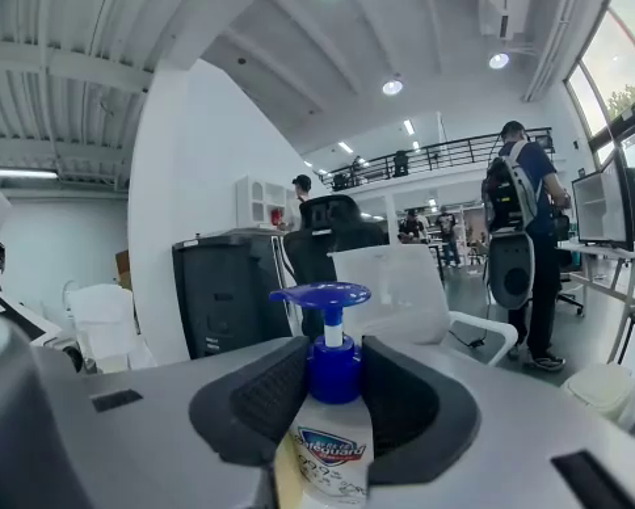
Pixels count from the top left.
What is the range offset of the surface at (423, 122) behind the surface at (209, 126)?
2.67 m
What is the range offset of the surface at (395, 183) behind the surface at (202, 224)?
3.06 m
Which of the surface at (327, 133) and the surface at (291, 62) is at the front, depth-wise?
the surface at (291, 62)
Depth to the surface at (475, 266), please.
4.25 m
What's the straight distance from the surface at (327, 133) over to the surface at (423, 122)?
3.05 m
